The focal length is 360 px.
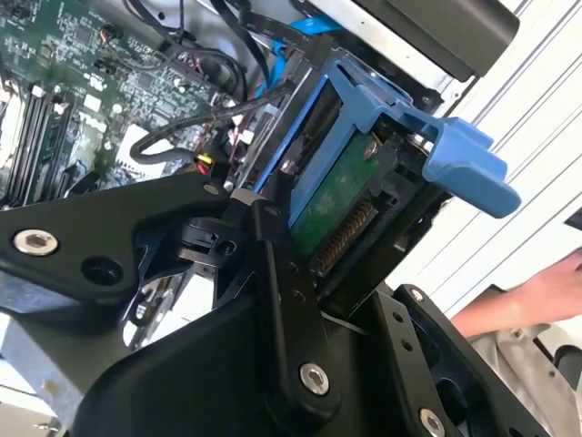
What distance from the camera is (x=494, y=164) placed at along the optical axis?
0.083 m

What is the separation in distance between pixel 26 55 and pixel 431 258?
0.470 metres

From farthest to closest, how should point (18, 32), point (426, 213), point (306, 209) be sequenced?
point (18, 32) > point (306, 209) > point (426, 213)

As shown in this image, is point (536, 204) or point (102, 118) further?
point (536, 204)

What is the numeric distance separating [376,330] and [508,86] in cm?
34.1

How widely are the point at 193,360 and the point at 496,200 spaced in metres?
0.071

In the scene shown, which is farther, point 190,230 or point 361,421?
point 190,230

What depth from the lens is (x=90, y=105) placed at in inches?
13.34

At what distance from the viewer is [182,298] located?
0.269 meters

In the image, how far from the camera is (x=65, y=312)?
0.064 meters

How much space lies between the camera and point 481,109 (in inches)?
13.73

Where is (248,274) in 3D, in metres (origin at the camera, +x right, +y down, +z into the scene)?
(-0.011, 0.015, 0.096)

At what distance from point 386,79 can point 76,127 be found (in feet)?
0.996

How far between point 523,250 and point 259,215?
44.1cm

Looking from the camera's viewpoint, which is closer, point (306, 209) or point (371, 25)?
point (306, 209)

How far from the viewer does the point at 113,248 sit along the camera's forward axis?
0.073 meters

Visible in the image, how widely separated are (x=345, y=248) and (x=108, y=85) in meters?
0.322

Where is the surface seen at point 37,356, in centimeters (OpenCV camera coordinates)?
(-4.3, 2.4, 6.1)

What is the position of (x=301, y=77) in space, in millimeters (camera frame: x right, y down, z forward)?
(7, -79, 204)

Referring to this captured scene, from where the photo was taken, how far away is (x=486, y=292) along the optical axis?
586 millimetres

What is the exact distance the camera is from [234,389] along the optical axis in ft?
0.210

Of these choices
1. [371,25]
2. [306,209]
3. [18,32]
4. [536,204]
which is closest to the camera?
[306,209]

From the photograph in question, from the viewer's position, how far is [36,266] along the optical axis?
6.2cm
